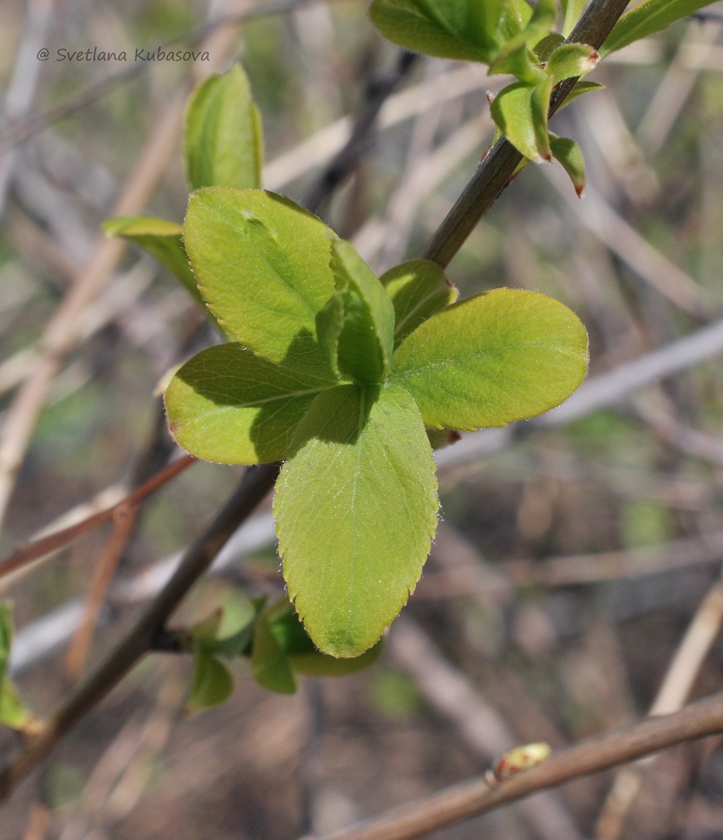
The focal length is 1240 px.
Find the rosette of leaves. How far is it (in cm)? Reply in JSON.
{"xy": [350, 396], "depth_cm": 14.0}
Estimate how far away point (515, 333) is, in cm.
13.6
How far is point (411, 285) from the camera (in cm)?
14.2
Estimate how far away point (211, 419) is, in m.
0.144
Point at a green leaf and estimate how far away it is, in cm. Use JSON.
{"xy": [354, 514], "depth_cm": 13.6}
